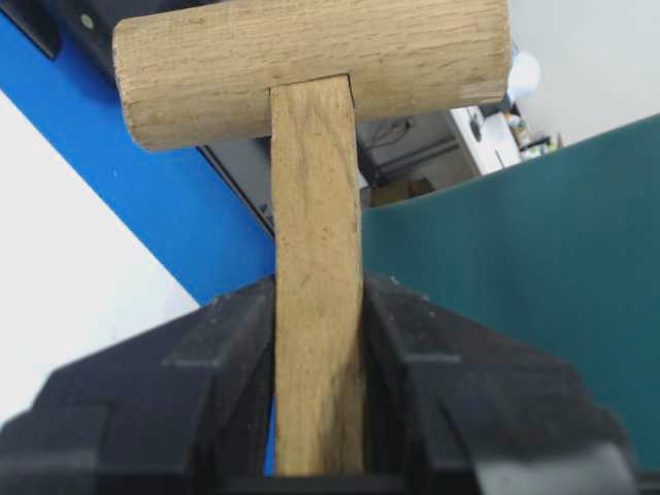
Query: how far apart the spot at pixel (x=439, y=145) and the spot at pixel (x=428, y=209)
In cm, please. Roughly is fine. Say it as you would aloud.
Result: one hundred twenty-five centimetres
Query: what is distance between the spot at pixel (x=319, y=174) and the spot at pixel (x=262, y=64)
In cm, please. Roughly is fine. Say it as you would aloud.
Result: three centimetres
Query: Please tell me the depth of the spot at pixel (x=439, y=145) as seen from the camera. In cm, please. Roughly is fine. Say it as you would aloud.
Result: one hundred eighty-six centimetres
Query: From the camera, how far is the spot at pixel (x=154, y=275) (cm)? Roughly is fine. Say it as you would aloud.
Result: forty-seven centimetres
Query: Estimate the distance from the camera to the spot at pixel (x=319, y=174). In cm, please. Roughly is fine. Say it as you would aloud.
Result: thirteen centimetres
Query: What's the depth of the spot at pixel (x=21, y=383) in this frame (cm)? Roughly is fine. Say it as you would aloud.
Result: thirty-three centimetres
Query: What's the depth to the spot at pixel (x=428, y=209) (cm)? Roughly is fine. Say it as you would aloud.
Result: sixty-six centimetres
